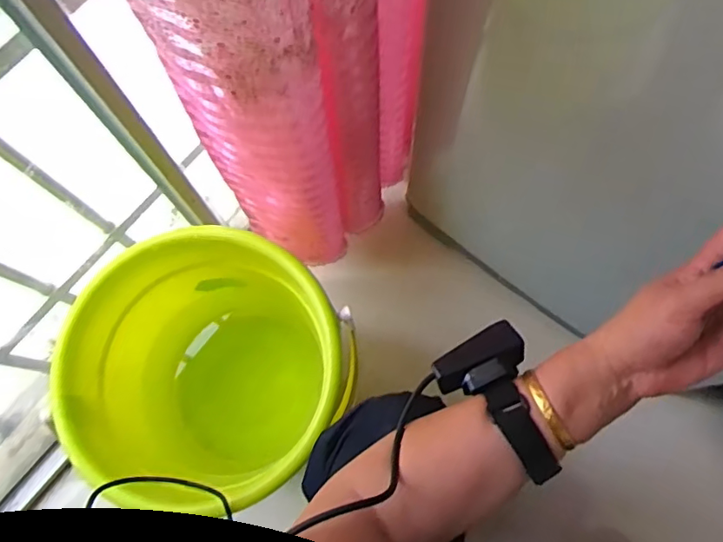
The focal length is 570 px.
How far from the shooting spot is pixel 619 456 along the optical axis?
0.89 meters

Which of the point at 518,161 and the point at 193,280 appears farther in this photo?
the point at 518,161

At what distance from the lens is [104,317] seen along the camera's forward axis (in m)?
0.69

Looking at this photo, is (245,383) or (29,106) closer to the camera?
(29,106)

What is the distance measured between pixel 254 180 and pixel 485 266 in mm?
433

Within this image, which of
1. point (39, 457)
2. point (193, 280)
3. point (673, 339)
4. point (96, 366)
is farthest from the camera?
point (39, 457)

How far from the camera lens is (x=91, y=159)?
73.7 cm

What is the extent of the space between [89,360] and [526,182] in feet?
2.20

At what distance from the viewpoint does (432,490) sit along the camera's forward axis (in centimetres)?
38.3

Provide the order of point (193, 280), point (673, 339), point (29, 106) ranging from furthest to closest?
1. point (193, 280)
2. point (29, 106)
3. point (673, 339)

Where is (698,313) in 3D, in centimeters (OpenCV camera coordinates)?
(20.4, 2.5, 34.2)

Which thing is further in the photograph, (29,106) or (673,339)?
(29,106)

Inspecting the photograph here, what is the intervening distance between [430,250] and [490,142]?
0.651 ft

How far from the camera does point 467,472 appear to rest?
385 mm

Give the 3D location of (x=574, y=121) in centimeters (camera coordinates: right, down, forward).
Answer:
(32.4, -22.7, 85.9)

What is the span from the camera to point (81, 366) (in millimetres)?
654

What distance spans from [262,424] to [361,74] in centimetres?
57.8

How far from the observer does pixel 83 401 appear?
25.21 inches

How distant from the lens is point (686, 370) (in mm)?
374

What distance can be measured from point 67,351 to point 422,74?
0.50m

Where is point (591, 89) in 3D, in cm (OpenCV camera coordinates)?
(33.8, -26.8, 83.3)

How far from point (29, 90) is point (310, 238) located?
1.238 ft

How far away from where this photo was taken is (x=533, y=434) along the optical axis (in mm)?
383
